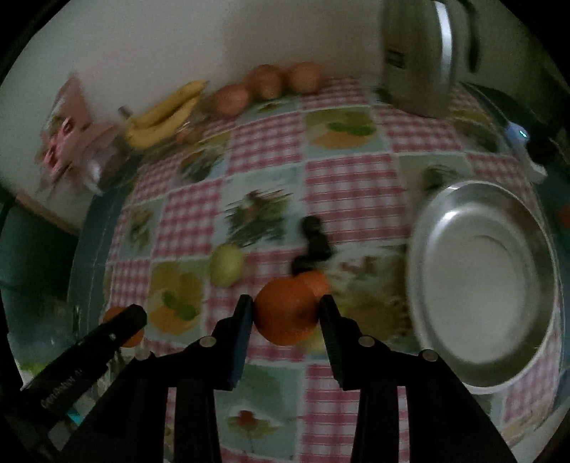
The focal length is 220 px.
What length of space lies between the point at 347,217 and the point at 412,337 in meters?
0.149

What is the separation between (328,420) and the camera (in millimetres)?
165

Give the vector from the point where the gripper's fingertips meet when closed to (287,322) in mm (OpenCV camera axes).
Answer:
(1, 7, -13)

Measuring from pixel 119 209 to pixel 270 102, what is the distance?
410mm

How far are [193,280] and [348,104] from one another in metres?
0.373

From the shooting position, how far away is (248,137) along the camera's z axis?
1.107 ft

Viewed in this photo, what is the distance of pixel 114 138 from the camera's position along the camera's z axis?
1.370ft

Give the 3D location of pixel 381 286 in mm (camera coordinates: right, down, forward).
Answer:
(98, 42, 204)

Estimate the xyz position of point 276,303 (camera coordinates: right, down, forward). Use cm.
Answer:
(-0.4, 3.3, 11.9)

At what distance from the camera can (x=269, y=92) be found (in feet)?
1.141

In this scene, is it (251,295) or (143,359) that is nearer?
(143,359)

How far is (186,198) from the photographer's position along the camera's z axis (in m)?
0.329

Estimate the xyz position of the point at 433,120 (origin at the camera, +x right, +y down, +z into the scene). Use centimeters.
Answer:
(24.4, -20.4, 25.3)

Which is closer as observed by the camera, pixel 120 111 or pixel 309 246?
pixel 309 246

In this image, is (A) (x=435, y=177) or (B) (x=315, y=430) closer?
(B) (x=315, y=430)

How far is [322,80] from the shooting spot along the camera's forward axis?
32.3 cm

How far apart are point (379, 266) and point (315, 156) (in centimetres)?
17.1

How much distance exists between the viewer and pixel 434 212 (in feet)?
0.608

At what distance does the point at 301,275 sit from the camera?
200mm

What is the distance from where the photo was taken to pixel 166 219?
0.329 m

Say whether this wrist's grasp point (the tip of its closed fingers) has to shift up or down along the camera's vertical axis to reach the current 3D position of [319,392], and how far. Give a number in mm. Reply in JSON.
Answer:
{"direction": "down", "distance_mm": 111}

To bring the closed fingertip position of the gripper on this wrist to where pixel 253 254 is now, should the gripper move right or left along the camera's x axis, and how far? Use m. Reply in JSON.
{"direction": "left", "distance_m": 0.037}

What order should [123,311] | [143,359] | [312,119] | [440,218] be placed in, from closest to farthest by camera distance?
[143,359], [123,311], [440,218], [312,119]

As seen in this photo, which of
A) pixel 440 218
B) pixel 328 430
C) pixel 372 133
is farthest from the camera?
pixel 372 133

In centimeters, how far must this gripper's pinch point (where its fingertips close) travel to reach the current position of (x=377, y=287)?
12.0

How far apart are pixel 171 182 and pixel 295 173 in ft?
0.779

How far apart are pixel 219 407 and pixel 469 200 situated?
383mm
